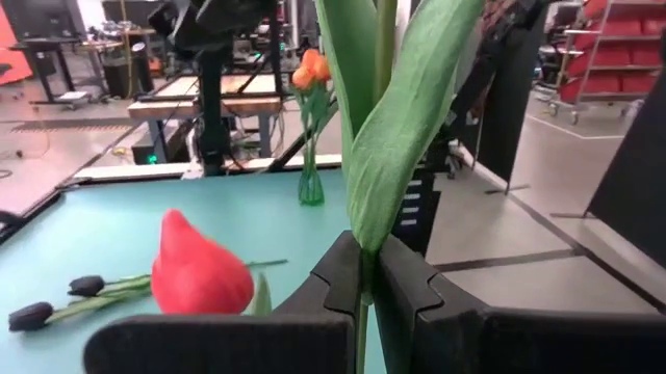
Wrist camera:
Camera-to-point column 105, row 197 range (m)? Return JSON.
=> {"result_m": 0.80}
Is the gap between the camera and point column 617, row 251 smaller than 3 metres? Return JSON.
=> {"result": true}
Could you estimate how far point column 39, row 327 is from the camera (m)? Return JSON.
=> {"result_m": 0.46}
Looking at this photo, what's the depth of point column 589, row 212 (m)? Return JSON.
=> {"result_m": 2.28}
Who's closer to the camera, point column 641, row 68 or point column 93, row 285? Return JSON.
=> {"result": "point column 93, row 285"}
